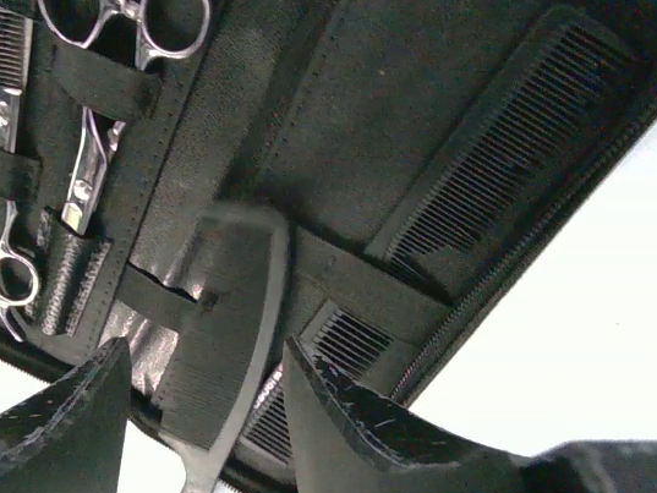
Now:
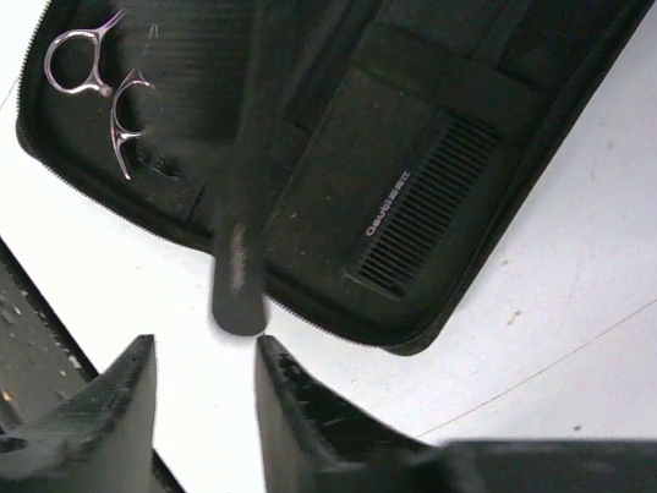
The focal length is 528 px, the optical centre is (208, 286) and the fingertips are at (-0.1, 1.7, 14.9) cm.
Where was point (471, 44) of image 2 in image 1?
[366, 236]
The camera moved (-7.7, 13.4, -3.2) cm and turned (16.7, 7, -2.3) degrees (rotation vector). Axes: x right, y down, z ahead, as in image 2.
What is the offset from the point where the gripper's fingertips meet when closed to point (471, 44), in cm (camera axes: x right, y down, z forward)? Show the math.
Match in image 1: (366, 236)
Lens distortion: small
Without the rotation = (366, 236) rotated by (-16.7, -7, 2.3) degrees = (298, 396)
Disparity in y = 396 - 44 = 352 px
Pixels from centre = 396 - 286 = 110 px
Depth = (focal length × move down - pixels from centre × move ahead) / disparity = (528 × 13.4 - 110 × (-3.2)) / 352 = (7075.2 - (-352)) / 352 = 7427.2 / 352 = 21.1 cm
Right of the camera ≈ 10.6 cm
Down from the camera ≈ -9.8 cm
From the fingertips = (right, down, depth) - fingertips = (10.6, -9.8, 21.1) - (-0.1, 1.7, 14.9) = (10.7, -11.5, 6.2) cm
Would the fingertips close on that exact spot? no
